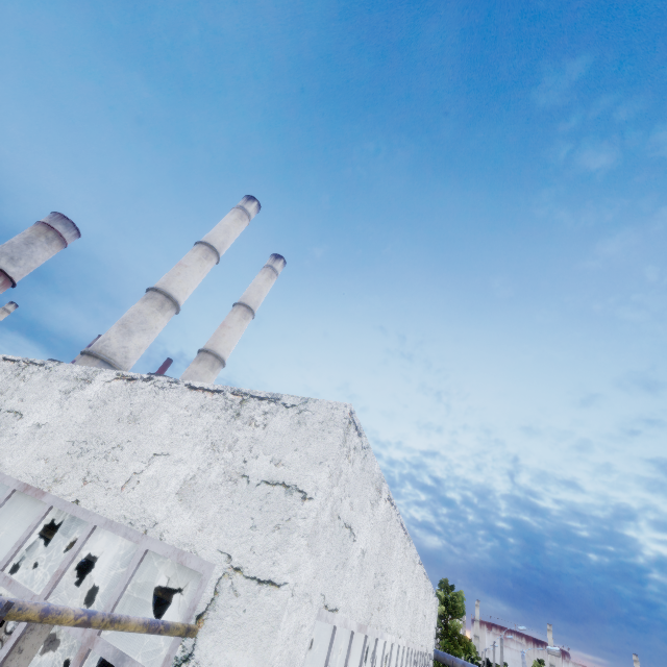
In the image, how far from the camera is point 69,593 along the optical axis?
10.4 metres

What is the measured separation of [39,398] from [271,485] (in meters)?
7.42

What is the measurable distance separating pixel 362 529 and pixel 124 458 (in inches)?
192

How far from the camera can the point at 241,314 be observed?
32312mm

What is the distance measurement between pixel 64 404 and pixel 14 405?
1.84 meters

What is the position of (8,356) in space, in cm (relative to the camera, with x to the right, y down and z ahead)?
(-1030, 74, 1059)

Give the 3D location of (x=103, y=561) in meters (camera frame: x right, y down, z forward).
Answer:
(-4.08, 4.04, 5.92)

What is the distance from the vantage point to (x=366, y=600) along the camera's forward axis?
725cm

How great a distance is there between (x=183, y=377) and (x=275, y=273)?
15223 millimetres

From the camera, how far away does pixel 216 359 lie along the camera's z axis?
2912 cm

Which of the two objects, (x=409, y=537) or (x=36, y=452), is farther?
(x=409, y=537)

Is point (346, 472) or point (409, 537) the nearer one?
point (346, 472)

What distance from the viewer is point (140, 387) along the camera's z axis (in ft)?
25.5

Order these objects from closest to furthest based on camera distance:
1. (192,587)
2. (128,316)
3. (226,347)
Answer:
(192,587) → (128,316) → (226,347)

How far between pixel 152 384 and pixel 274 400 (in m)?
3.34

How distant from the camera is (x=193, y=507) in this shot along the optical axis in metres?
5.35

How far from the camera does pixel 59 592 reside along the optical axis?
10.4 m

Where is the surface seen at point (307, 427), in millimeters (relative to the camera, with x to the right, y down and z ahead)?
(-442, 1632, 5770)

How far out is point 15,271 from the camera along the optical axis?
5341 centimetres

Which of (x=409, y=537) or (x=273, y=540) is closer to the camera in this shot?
(x=273, y=540)

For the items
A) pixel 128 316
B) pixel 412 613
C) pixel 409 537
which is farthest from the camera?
pixel 128 316

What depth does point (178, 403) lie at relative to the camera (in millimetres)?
7043

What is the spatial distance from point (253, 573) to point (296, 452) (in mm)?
1686
